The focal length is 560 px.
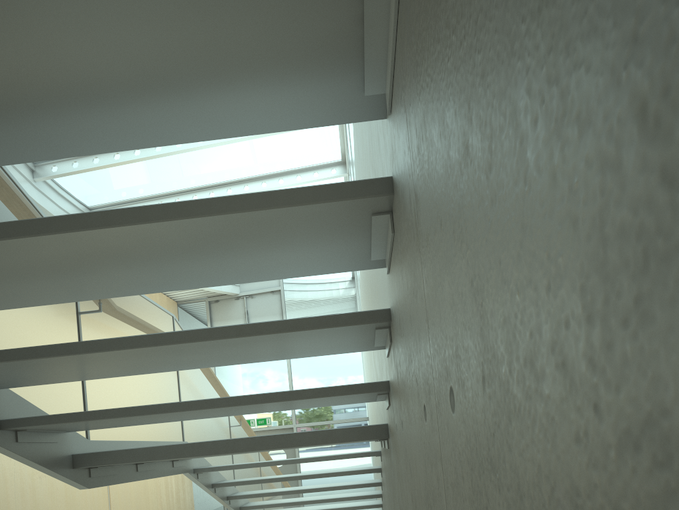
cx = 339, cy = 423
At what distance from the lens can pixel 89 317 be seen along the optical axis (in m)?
3.06

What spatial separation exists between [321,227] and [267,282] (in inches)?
548

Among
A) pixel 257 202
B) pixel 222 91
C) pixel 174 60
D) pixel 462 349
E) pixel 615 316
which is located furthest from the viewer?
pixel 257 202

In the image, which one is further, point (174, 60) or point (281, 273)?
point (281, 273)

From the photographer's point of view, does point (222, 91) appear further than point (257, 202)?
No

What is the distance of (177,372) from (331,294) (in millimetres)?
10649

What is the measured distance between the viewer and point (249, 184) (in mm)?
9569

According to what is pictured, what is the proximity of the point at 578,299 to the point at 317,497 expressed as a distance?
6069 mm

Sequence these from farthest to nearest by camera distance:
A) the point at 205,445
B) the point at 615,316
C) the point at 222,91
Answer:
the point at 205,445
the point at 222,91
the point at 615,316

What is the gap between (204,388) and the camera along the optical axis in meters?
5.15

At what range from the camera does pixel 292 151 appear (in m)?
8.88

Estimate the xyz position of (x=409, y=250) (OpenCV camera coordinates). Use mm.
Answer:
(120, -298, 970)

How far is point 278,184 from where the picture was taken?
954 centimetres

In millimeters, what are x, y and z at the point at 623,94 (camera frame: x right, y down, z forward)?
(103, -119, 204)

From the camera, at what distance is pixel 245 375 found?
1464 cm

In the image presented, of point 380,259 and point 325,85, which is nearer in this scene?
point 325,85

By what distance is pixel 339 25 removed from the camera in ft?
2.92

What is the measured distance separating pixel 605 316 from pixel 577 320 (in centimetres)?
3

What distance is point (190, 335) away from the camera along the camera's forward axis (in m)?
1.66

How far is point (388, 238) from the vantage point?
136 cm

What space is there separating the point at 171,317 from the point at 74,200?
6.28m

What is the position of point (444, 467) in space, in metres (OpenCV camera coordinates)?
(0.15, 0.06, 0.79)

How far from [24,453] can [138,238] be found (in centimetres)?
147
